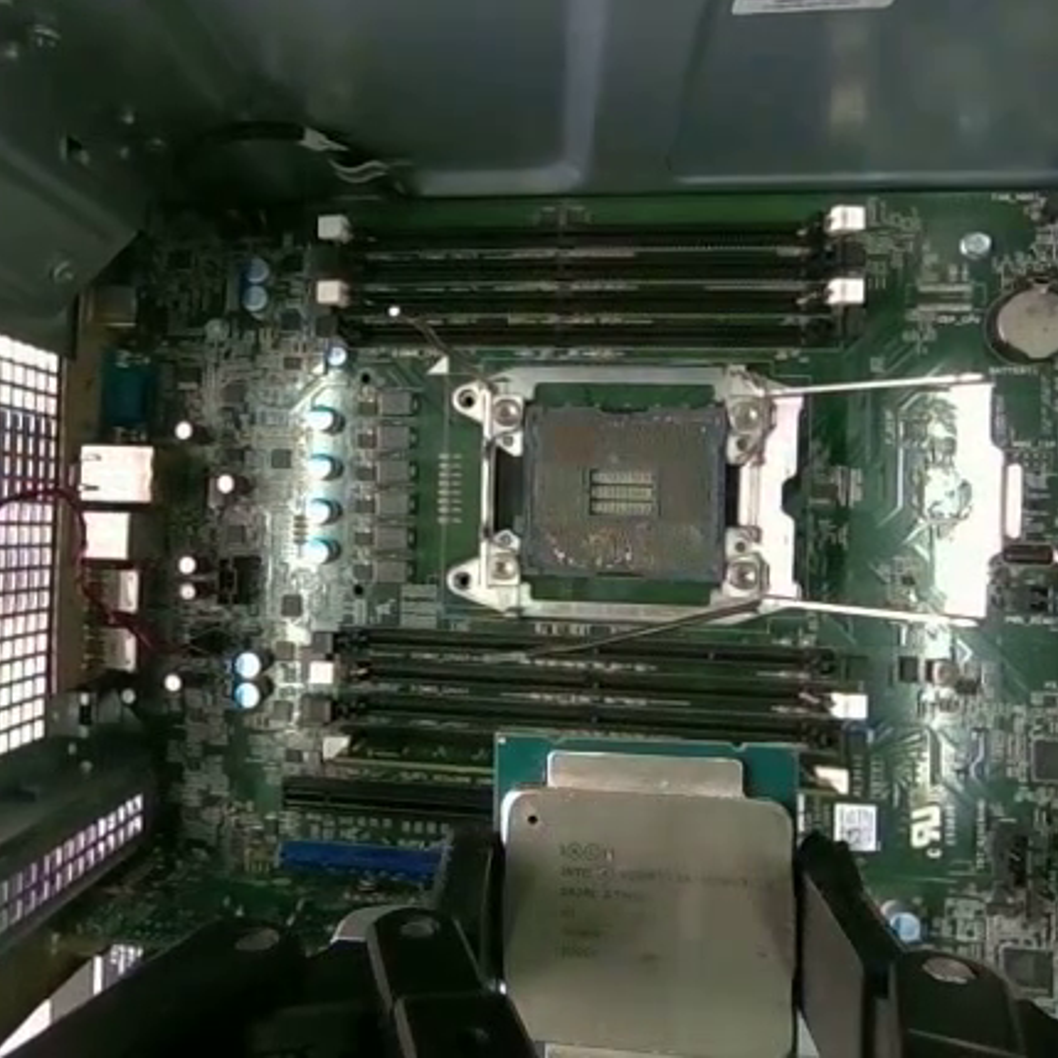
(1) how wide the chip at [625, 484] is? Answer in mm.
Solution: 47
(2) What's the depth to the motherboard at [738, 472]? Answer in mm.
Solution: 237
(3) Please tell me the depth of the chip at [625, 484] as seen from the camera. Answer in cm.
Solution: 24.1
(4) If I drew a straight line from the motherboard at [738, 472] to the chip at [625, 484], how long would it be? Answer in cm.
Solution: 2.7
